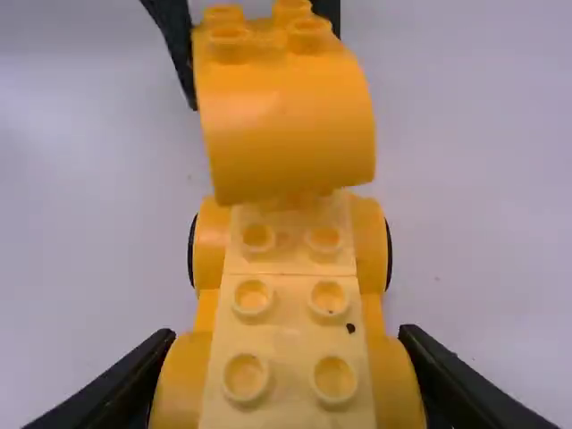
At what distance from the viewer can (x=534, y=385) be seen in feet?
0.342

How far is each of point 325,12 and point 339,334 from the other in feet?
0.260

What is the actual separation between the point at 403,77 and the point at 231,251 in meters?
0.165

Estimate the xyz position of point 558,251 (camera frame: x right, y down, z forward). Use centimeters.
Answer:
(10.2, 1.2, 13.0)

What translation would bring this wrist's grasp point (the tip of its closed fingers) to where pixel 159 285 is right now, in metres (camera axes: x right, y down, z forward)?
(-0.047, -0.010, 0.033)

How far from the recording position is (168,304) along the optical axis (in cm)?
12.3

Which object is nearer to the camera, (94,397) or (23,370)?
(94,397)

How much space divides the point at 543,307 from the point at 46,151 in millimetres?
222

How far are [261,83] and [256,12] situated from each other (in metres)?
0.216

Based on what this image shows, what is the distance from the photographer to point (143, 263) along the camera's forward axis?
0.437 feet

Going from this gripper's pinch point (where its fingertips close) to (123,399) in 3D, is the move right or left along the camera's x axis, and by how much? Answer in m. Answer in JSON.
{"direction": "left", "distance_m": 0.029}

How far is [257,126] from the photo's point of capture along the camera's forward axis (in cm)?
6.3

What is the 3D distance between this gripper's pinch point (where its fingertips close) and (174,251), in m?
0.064

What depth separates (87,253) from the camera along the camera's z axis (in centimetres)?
13.7

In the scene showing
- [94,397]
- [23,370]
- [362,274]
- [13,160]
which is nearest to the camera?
[94,397]

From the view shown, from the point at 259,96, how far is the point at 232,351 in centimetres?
4.7

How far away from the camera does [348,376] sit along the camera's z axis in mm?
63

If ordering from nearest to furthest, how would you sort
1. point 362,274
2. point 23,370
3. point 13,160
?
point 362,274 < point 23,370 < point 13,160

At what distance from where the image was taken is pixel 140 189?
15.4 centimetres

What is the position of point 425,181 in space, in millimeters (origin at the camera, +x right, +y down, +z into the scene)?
(60, -16, 152)

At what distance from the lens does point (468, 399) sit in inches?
2.23

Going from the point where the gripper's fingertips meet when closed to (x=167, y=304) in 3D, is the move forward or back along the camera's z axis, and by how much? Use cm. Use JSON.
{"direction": "forward", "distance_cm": 2.8}

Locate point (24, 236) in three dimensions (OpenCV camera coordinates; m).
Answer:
(-0.108, 0.007, 0.142)

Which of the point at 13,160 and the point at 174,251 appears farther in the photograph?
the point at 13,160

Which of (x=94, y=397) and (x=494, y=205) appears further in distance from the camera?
(x=494, y=205)

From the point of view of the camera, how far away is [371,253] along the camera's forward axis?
0.305ft

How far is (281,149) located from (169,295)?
0.084 meters
